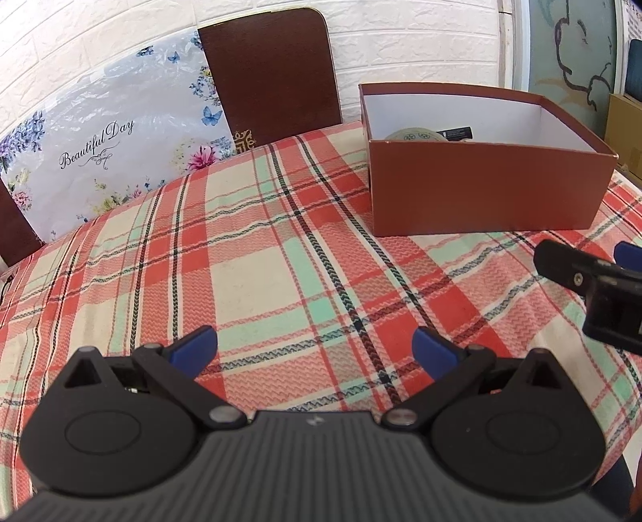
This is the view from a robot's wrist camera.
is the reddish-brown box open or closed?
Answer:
it's open at the top, with a couple of things inside.
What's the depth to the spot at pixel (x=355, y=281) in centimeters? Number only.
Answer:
24.6
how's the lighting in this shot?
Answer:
bright and even
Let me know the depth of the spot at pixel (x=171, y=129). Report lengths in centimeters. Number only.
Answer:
41.9
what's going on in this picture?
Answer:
a black gripper with blue pads is in front of a table with a plaid cloth and a reddish-brown box on it, with a dark chair and a white brick-patterned wall behind.
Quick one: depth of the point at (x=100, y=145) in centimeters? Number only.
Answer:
38.3
